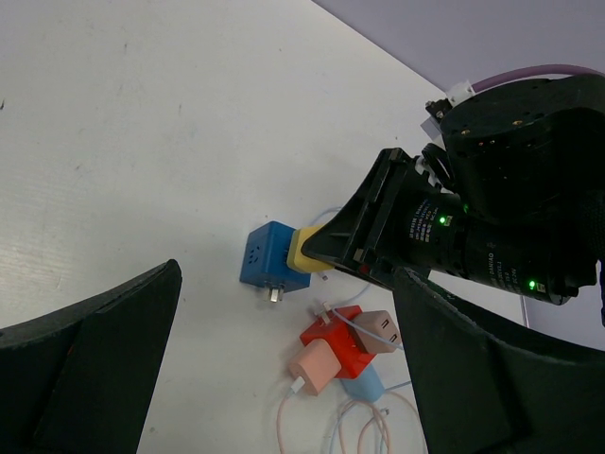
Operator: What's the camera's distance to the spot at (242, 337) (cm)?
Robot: 40 cm.
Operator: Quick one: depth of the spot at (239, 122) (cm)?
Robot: 48 cm.
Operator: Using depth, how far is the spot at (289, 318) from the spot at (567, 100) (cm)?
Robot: 35 cm.
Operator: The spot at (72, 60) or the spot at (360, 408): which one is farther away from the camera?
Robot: The spot at (360, 408).
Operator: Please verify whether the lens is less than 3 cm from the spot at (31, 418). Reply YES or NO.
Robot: NO.
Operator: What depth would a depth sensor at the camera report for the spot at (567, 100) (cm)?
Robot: 15 cm.
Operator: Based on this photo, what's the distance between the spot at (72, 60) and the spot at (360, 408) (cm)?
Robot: 51 cm.
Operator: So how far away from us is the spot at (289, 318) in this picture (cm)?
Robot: 44 cm.
